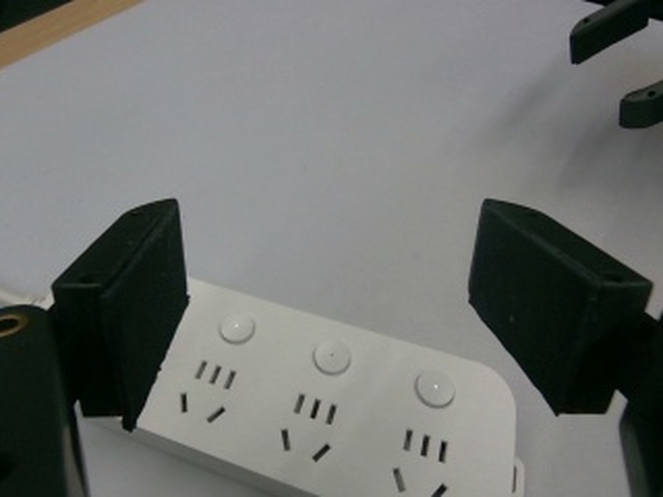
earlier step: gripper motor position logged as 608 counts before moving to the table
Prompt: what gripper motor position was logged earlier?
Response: 608 counts

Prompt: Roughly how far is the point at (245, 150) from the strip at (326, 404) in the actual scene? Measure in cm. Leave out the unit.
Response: 19.0

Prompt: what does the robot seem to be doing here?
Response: maybe reaching for or working with a power strip

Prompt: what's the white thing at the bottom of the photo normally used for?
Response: plugging in electrical devices

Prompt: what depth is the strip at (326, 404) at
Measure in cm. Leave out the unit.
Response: 17.4

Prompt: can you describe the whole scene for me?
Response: a white power strip with round buttons and rows of sockets lies on a pale surface, between two dark gripper fingers. more dark gripper-like parts poke in at the top right, and there's a light wood-coloured edge at the top left.

